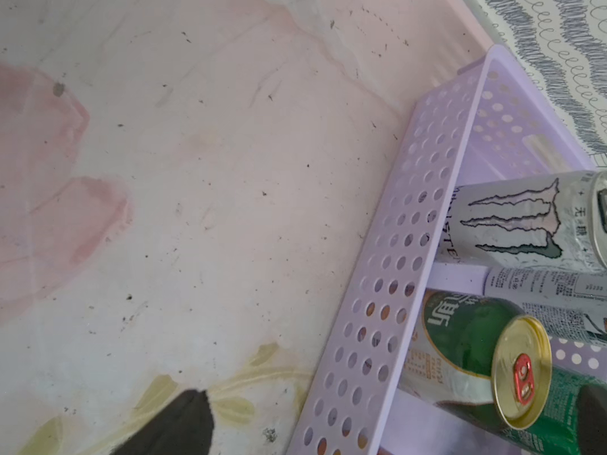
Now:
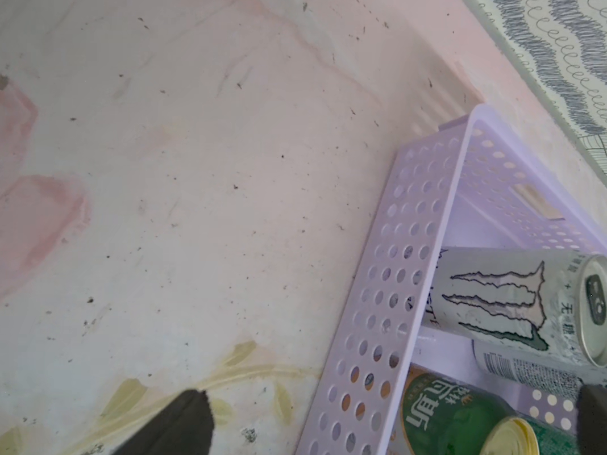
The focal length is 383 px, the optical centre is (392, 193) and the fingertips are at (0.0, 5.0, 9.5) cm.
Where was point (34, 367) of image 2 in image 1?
[77, 359]
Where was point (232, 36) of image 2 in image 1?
[265, 50]
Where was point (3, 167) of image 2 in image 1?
[57, 169]
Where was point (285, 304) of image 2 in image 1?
[306, 308]
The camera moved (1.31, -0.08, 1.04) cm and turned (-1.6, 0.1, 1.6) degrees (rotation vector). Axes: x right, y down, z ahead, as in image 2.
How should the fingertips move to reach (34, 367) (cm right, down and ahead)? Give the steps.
Match in image 1: (77, 359)
Lens distortion: small
Without the rotation = (77, 359) rotated by (1.6, -0.1, -1.6) degrees = (84, 355)
Disparity in x = 84 - 34 = 50 px
Pixels from centre = 84 - 392 = -308 px
Depth = (focal length * move right - pixels from centre * move ahead) / disparity = (383 * 1.31 - (-308) * 1.04) / 50 = (501.73 - (-320.32)) / 50 = 822.05 / 50 = 16.4 cm
Right of the camera ≈ -15.3 cm
Down from the camera ≈ 7.0 cm
Offset = (right, down, depth) - fingertips = (-15.3, 7.0, 16.4) - (0.0, 5.0, 9.5) = (-15.3, 2.0, 6.9) cm
Is that point where the fingertips would close? no
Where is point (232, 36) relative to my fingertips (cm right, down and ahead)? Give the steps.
Match in image 1: (265, 50)
Lens distortion: small
Without the rotation = (265, 50) rotated by (1.6, -0.1, -1.6) degrees = (259, 41)
Disparity in x = 259 - 232 = 27 px
Pixels from centre = 259 - 392 = -133 px
Depth = (focal length * move right - pixels from centre * move ahead) / disparity = (383 * 1.31 - (-133) * 1.04) / 27 = (501.73 - (-138.32)) / 27 = 640.05 / 27 = 23.7 cm
Right of the camera ≈ -9.9 cm
Down from the camera ≈ -9.1 cm
Offset = (right, down, depth) - fingertips = (-9.9, -9.1, 23.7) - (0.0, 5.0, 9.5) = (-9.9, -14.1, 14.2) cm
Is that point where the fingertips would close? no
